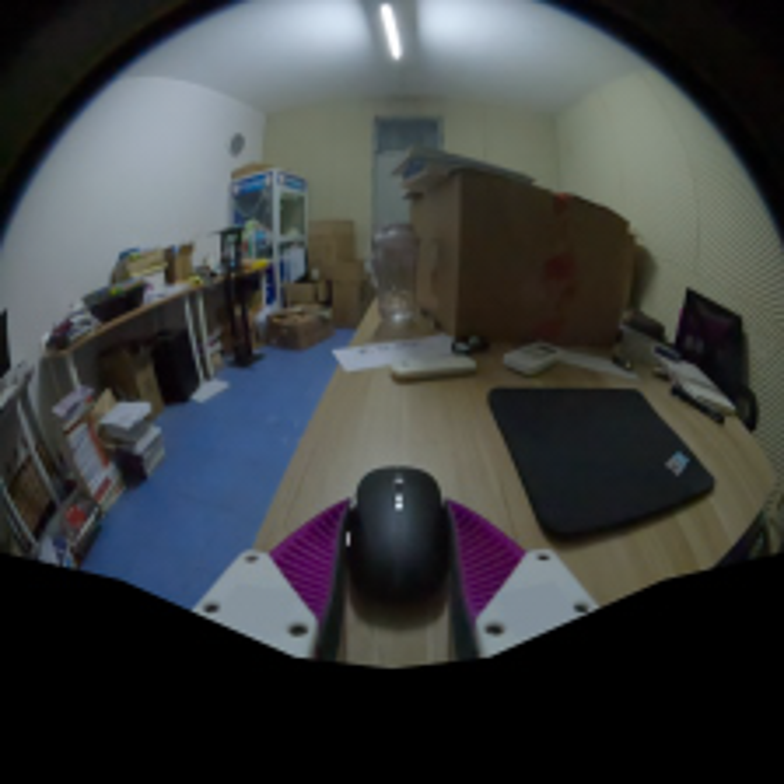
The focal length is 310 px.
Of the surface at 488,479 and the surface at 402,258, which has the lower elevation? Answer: surface at 488,479
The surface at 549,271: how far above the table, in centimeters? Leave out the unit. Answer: 14.3
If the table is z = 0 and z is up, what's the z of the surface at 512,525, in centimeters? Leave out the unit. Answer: 0.0
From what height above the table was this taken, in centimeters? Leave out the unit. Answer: 16.8
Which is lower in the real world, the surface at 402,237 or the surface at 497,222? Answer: surface at 402,237
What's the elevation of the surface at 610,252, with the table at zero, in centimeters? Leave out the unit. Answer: 21.1
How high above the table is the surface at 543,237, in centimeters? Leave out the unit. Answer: 20.4
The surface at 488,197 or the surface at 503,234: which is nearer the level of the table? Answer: surface at 503,234
